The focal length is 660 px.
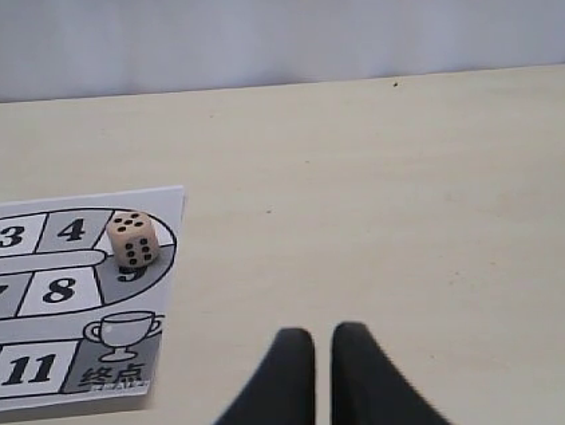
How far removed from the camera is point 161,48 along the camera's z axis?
66.7 cm

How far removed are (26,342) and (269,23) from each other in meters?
0.391

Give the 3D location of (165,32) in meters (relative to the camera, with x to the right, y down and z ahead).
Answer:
(-0.115, -0.177, 0.657)

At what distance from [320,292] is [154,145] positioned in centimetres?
25.5

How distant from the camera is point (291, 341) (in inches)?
4.28

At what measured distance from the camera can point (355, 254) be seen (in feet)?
1.451

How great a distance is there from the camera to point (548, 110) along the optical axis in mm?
593

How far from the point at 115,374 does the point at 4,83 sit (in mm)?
437

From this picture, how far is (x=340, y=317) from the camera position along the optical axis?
1.288 ft

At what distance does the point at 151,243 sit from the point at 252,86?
11.62 inches

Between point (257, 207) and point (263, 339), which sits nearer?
point (263, 339)

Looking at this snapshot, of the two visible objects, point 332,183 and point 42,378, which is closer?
point 42,378

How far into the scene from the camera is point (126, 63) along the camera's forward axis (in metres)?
0.677

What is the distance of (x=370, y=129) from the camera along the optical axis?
590 mm

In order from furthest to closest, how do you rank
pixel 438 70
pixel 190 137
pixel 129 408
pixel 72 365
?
pixel 438 70 > pixel 190 137 > pixel 72 365 > pixel 129 408

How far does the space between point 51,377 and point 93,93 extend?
1.302 feet

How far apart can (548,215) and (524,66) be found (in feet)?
0.882

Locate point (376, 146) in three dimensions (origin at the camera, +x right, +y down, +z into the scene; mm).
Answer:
(81, -56, 561)

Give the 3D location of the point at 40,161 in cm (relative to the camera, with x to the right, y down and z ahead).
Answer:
(-21.1, -4.4, 58.5)

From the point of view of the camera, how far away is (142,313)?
0.410m

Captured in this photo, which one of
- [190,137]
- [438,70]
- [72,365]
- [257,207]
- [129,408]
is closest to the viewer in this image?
[129,408]

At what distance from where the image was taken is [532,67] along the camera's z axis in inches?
26.54

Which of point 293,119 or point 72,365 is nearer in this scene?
point 72,365
